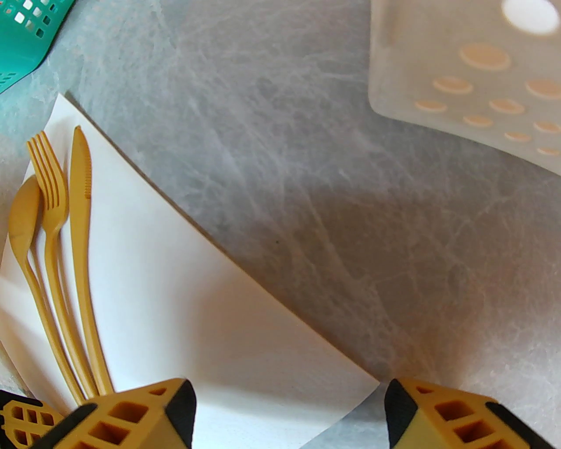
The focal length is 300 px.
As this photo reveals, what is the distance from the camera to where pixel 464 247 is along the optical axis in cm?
8.6

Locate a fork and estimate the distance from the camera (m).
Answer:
(50,193), 0.105 m

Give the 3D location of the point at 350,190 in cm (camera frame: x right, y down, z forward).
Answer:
(2.1, -1.6, 9.1)

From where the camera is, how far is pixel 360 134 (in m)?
0.088

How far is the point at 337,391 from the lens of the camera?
0.097 meters

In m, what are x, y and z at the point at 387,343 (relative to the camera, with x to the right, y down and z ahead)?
(0.036, 0.036, 0.093)

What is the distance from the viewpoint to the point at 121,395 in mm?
68

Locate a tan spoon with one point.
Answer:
[24, 219]

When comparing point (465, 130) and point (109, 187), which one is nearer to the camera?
point (465, 130)

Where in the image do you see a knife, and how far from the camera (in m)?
(81, 184), 0.103 m

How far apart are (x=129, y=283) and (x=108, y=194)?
37 mm

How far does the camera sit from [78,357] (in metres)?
0.112

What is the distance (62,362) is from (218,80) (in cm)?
16.2

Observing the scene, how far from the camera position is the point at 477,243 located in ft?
0.281

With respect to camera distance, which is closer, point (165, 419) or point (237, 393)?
point (165, 419)

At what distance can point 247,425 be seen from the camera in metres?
0.103

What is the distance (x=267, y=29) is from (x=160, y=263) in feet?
0.321

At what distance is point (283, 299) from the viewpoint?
9.7 cm

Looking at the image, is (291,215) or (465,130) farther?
(291,215)

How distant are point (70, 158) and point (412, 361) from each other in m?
0.170
